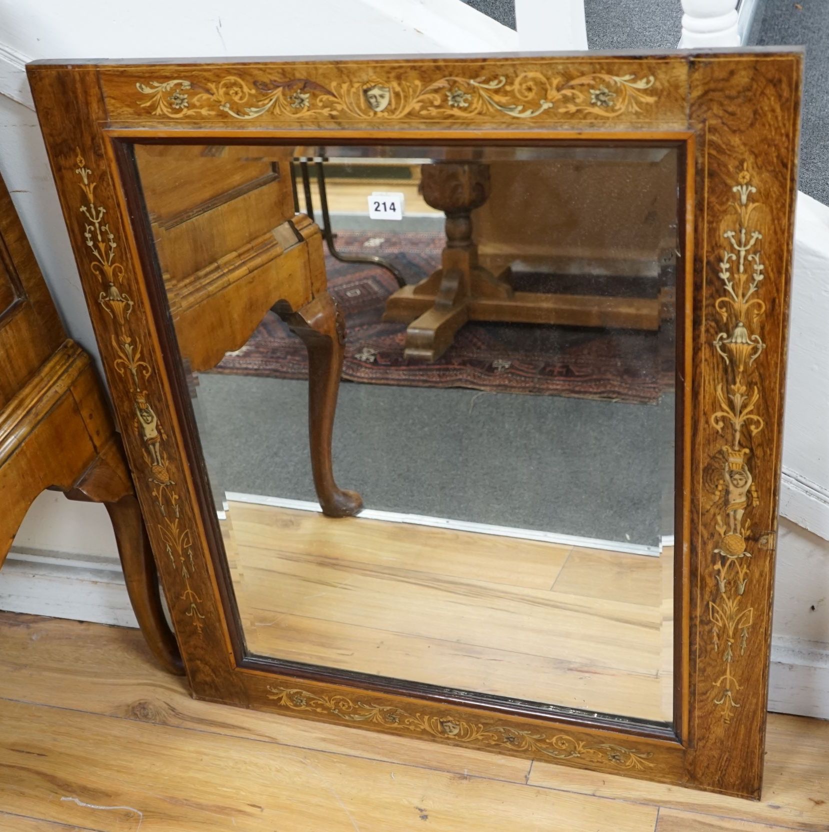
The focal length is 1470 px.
Tell me the distance between the camera and the rectangular mirror near (454,383).
About 1.6 m from the camera.

How far from the rectangular mirror near (454,383) is point (727,161)?
Looks like 0.4 m.

Check: the bevelled mirror glass near (441,407) nearer than 0.93 m to camera?
No.

Point (20,625) vs point (727,161): is the first one nearer the camera?
No.

